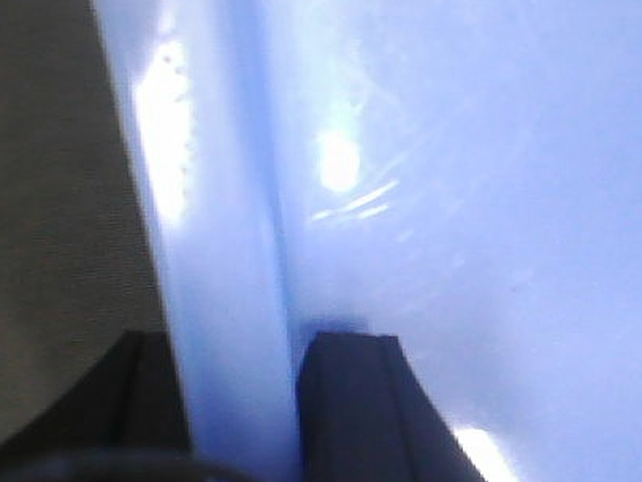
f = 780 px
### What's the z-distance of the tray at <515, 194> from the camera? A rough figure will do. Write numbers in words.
fourteen centimetres

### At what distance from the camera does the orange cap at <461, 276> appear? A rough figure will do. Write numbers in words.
not in the image

